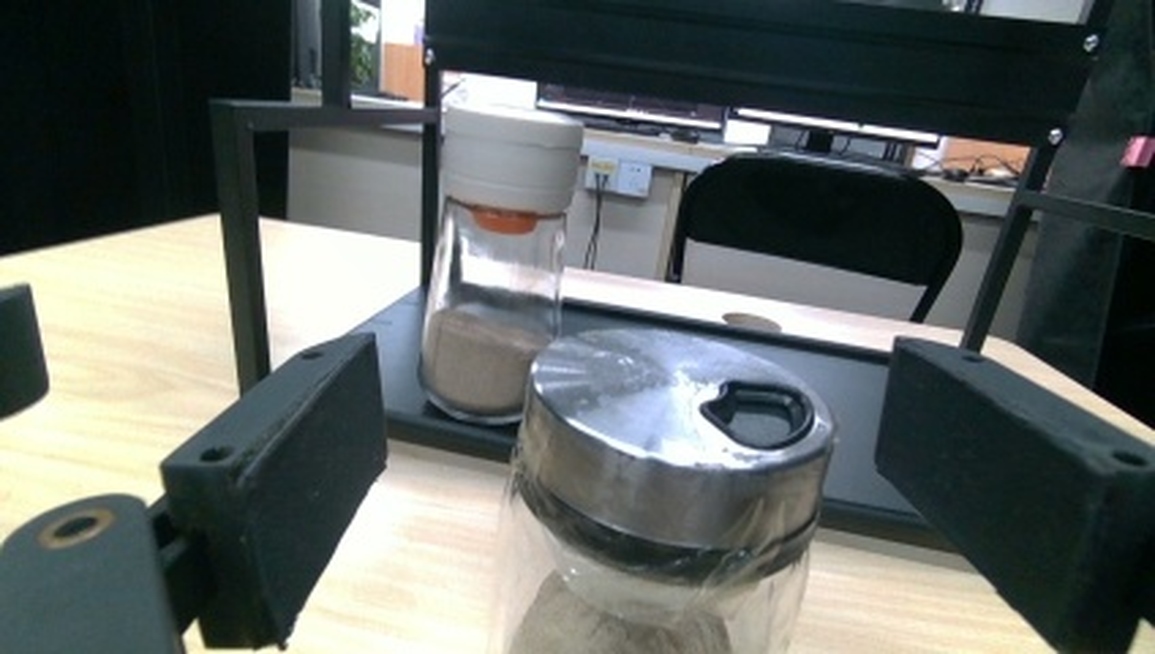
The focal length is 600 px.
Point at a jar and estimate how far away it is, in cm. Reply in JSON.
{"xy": [510, 153], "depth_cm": 28.7}
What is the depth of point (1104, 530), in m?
0.063
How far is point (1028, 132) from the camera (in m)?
0.358
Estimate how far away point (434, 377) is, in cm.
34.4
